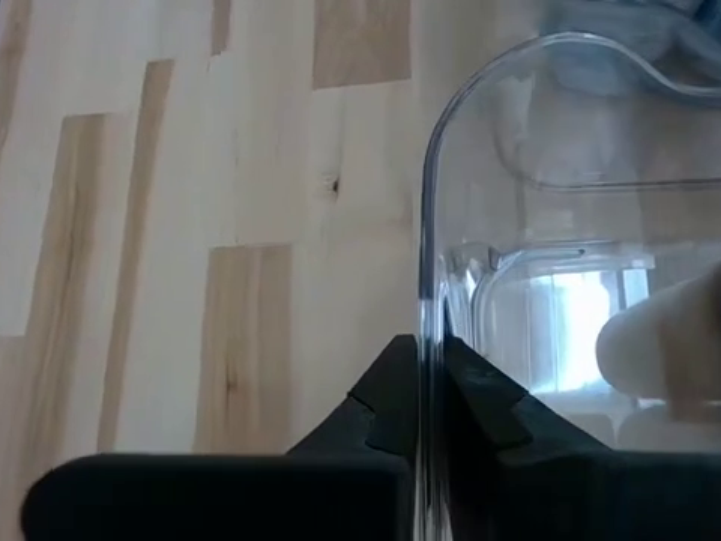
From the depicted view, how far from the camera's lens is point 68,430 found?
0.21 meters

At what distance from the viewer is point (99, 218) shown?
23.0cm

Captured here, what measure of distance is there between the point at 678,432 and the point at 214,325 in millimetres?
175

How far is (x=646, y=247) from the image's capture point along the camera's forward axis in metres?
0.18

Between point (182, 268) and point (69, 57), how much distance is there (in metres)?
0.14

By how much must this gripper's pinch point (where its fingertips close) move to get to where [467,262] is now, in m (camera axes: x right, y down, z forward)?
(0.028, -0.023, 0.078)

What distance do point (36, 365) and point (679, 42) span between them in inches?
11.79

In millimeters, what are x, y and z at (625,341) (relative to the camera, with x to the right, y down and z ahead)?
(93, 25, 168)

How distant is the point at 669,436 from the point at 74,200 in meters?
0.27

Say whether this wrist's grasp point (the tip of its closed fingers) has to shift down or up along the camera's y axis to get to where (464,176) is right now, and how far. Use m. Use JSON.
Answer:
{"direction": "up", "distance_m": 0.057}

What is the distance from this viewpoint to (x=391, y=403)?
7.2 centimetres

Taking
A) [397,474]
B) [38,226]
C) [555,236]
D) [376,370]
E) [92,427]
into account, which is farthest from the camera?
[38,226]

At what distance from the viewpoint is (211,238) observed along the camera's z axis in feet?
0.71

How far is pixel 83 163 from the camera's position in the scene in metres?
0.24

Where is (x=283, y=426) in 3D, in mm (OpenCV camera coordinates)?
(-30, 60, 188)

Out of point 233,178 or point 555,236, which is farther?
point 233,178

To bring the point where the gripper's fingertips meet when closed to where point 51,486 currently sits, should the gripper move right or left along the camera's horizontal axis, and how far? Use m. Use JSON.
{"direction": "left", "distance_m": 0.035}

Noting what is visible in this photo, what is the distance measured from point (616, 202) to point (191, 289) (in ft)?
0.57

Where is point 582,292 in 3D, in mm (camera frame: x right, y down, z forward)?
(81, 8, 176)

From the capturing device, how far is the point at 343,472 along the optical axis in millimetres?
35

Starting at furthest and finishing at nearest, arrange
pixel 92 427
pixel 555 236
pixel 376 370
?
pixel 92 427, pixel 555 236, pixel 376 370

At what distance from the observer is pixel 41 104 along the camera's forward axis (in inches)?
10.06

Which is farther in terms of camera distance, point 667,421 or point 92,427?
point 92,427

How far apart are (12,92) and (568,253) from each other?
28.8cm

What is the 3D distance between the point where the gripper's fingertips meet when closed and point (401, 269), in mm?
88

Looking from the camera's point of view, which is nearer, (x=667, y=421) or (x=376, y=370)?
(x=376, y=370)

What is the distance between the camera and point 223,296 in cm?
20.7
